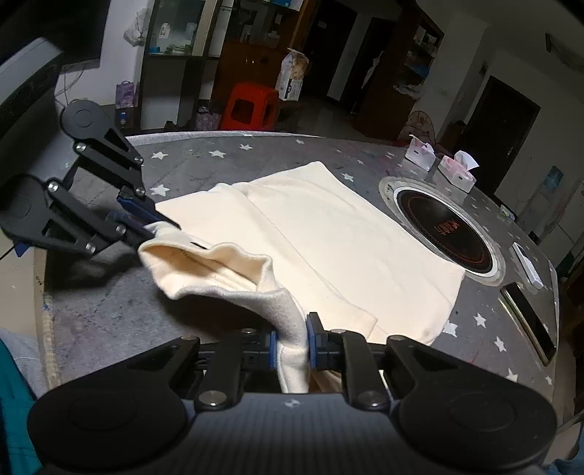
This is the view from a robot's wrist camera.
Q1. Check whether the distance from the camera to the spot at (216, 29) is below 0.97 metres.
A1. No

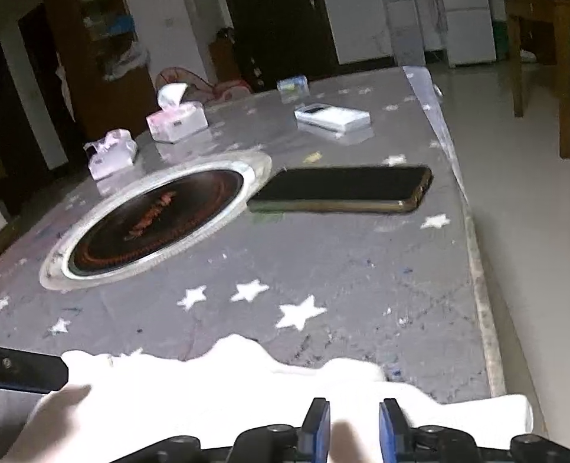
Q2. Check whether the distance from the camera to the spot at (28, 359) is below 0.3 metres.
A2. Yes

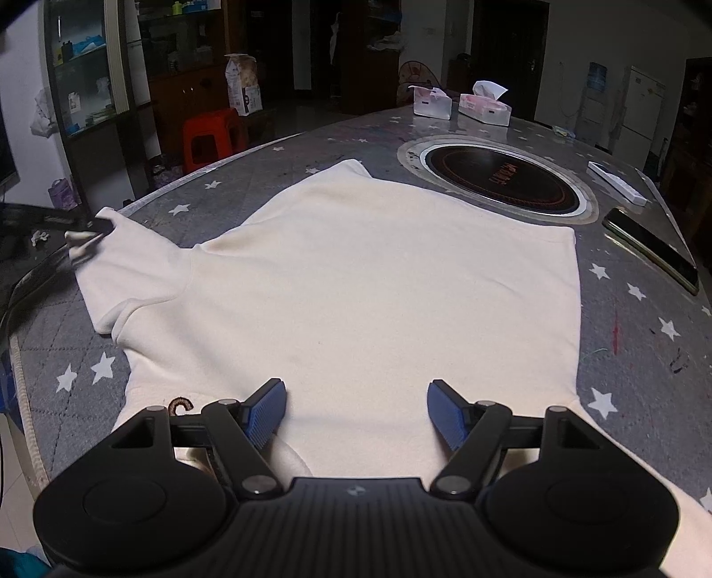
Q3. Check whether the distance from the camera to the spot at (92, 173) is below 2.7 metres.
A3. Yes

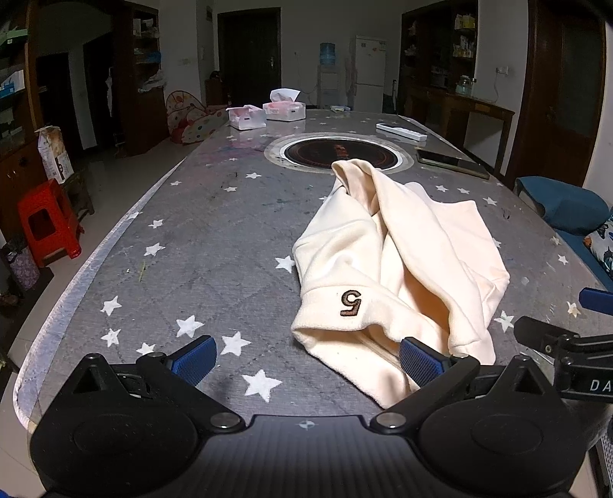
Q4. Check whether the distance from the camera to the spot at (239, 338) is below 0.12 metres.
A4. No

